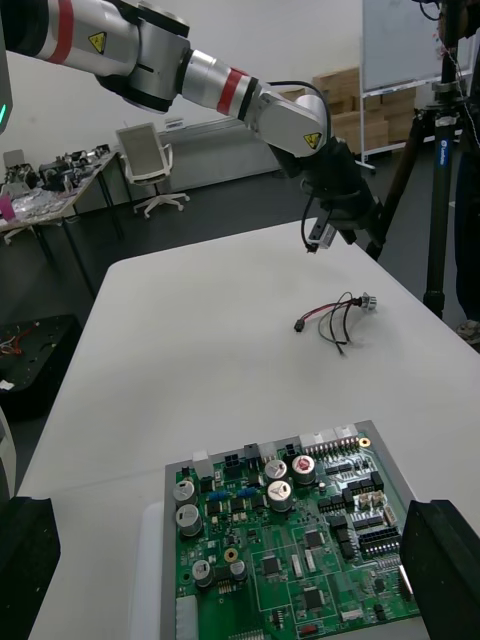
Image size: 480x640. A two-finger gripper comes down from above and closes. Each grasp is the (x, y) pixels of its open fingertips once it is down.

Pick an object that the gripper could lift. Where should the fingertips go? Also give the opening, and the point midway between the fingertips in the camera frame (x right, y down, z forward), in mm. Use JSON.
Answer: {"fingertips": [[237, 596], [238, 550]], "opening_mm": 28, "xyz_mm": [3, 171, 264]}

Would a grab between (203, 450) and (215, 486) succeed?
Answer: Yes

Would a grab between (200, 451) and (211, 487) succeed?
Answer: Yes

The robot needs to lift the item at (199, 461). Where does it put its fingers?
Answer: [[200, 445], [213, 495]]

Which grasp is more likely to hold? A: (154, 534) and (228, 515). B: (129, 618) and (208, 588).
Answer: A

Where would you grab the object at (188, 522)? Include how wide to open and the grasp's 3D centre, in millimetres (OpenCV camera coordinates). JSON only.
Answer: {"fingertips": [[157, 535], [224, 512]], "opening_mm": 53, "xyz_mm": [-33, 155, 298]}

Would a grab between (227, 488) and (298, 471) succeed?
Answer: No

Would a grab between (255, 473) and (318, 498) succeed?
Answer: Yes

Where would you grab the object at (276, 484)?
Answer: [[253, 492], [330, 480]]

